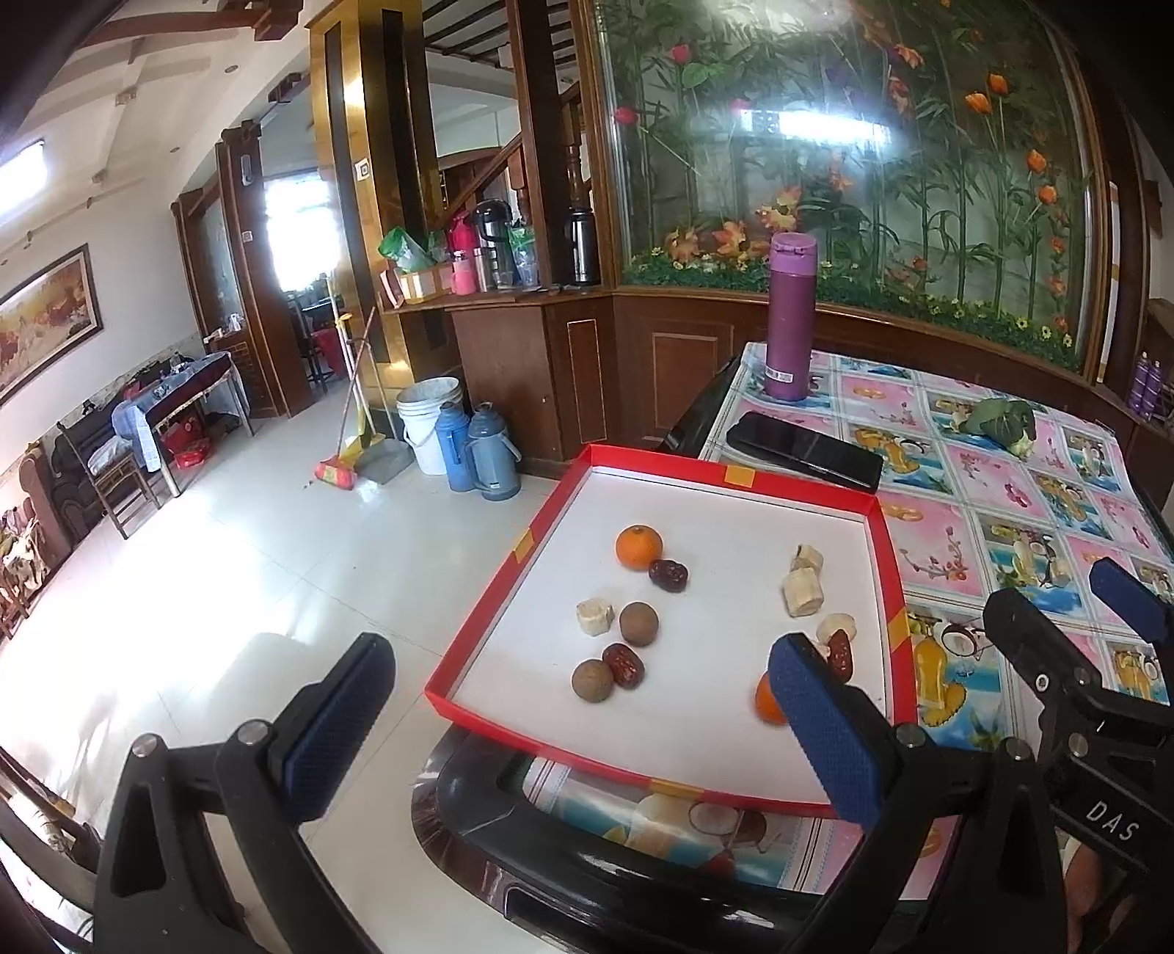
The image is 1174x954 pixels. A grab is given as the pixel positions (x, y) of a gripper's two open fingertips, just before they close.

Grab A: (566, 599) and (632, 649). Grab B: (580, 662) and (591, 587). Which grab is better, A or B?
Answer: B

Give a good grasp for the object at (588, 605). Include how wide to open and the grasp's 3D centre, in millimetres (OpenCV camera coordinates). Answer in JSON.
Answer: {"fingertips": [[571, 656], [621, 593]], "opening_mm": 56, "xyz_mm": [10, 72, 269]}

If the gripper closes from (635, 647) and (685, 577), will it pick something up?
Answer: No

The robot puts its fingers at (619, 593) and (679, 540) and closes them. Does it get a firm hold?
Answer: Yes

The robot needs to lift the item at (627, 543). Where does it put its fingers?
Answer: [[633, 587], [671, 545]]

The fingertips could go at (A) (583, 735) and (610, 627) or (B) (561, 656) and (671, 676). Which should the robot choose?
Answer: B

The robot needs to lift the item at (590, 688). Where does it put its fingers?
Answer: [[580, 656], [638, 709]]

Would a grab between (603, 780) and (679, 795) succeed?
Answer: No

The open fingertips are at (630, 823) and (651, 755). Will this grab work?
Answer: Yes

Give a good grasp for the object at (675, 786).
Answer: [[862, 605], [909, 605]]

